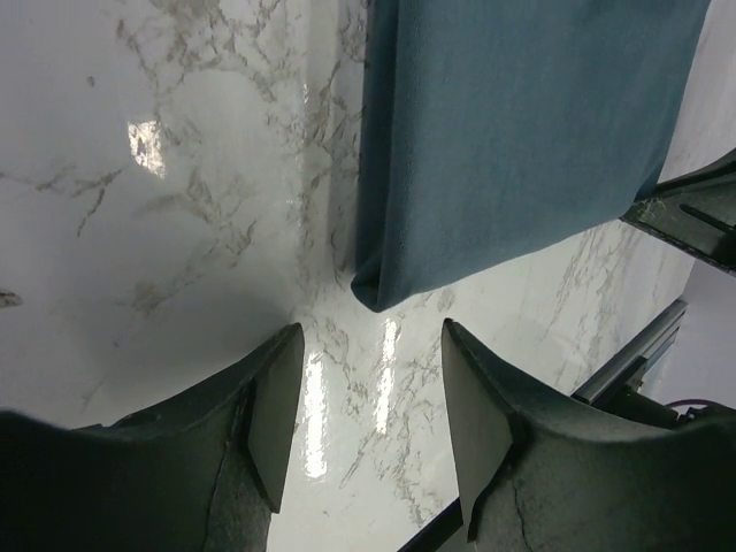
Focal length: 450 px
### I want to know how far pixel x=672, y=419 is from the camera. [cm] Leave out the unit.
48.6

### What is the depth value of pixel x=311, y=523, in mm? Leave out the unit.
198

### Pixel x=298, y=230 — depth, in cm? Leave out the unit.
13.9

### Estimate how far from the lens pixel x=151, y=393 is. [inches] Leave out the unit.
4.9

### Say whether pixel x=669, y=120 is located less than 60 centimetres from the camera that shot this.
yes

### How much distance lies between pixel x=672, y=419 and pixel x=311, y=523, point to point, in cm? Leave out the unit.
45.8

